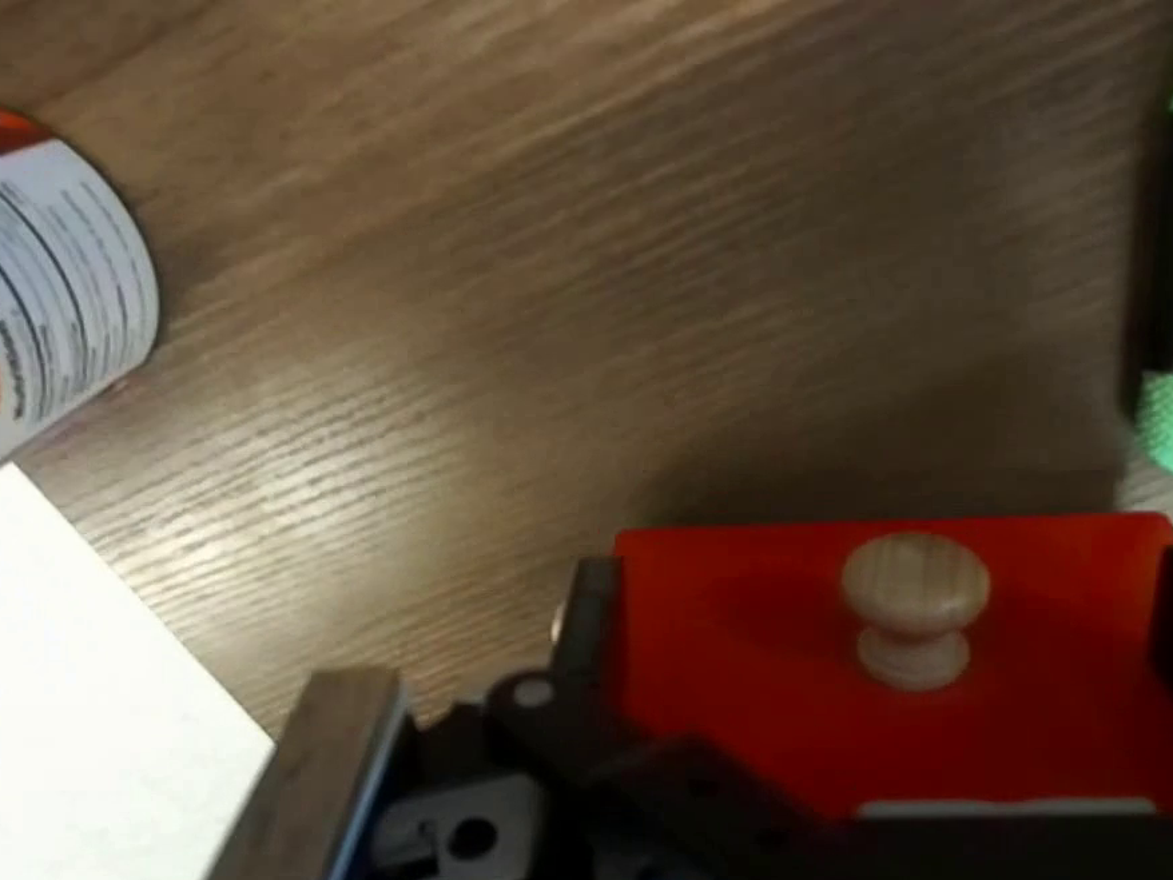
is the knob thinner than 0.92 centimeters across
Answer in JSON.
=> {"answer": false}
